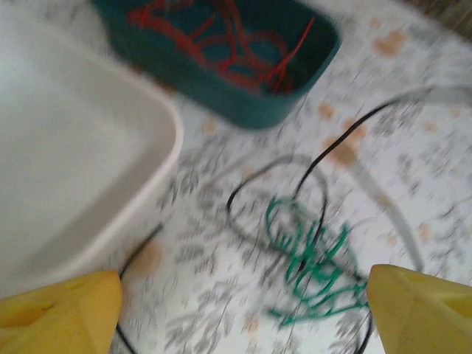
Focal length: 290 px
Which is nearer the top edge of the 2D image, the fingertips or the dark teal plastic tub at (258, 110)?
The dark teal plastic tub at (258, 110) is nearer the top of the 2D image than the fingertips.

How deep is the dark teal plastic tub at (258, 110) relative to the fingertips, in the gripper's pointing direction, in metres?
Roughly 0.185 m.

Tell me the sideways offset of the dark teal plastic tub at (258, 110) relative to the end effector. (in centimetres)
Probably 1.5 cm to the right.

